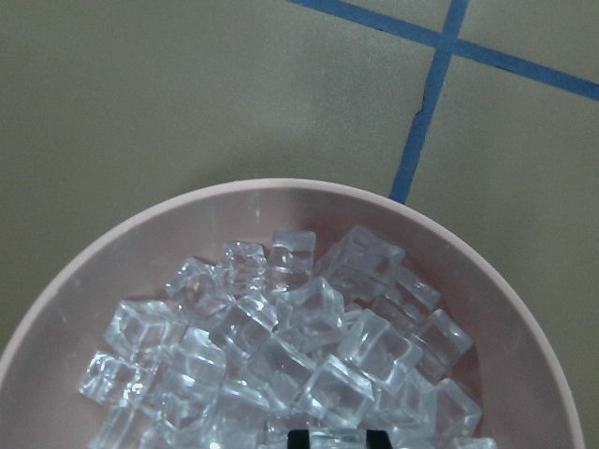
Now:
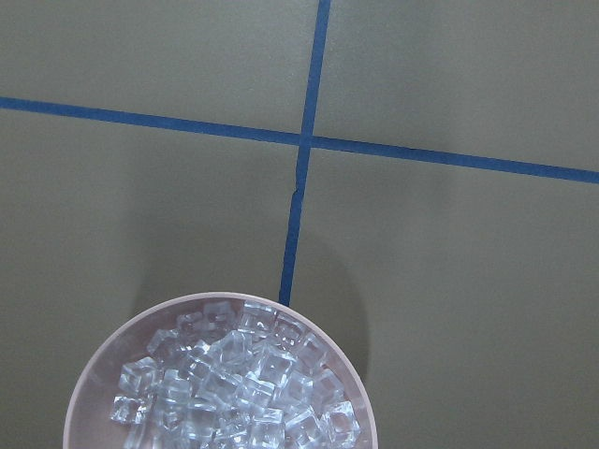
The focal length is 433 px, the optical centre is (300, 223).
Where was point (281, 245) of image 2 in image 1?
[386, 183]
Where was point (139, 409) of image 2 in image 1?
[131, 384]
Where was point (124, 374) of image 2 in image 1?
[118, 317]
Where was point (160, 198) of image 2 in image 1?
[222, 82]
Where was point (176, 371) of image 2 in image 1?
[205, 333]
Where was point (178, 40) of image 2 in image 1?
out of view
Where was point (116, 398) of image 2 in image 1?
[96, 357]
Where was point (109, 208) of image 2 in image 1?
[144, 81]
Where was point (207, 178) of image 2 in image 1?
[296, 67]
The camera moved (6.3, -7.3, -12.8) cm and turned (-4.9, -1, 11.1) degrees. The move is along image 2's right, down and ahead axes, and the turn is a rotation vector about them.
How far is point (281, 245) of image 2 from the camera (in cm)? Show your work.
Same point in image 1: (386, 183)
Lens distortion: small
Corrected for the turn = (386, 183) rotated by (4.9, 1, -11.1) degrees = (382, 128)
Parallax in y = 128 - 245 = -117 px
Pixels from centre = 128 - 223 = -95 px
Depth = (focal length × move down - pixels from centre × move ahead) / parallax = (433 × (-7.3) - (-95) × (-12.8)) / (-117) = (-3160.9 - 1216) / (-117) = -4376.9 / (-117) = 37.4 cm
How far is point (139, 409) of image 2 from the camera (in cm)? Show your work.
Same point in image 1: (131, 384)
Lens distortion: small
Corrected for the turn = (131, 384) rotated by (4.9, 1, -11.1) degrees = (174, 370)
Parallax in y = 370 - 409 = -39 px
Pixels from centre = 370 - 223 = 147 px
Depth = (focal length × move down - pixels from centre × move ahead) / parallax = (433 × (-7.3) - 147 × (-12.8)) / (-39) = (-3160.9 - (-1881.6)) / (-39) = -1279.3 / (-39) = 32.8 cm
